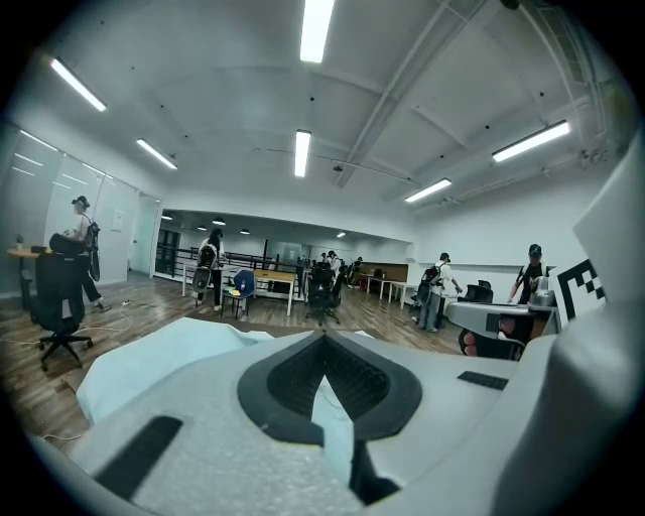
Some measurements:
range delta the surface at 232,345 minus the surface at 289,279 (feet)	-7.7
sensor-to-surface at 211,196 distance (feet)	11.2
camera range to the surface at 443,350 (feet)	5.7
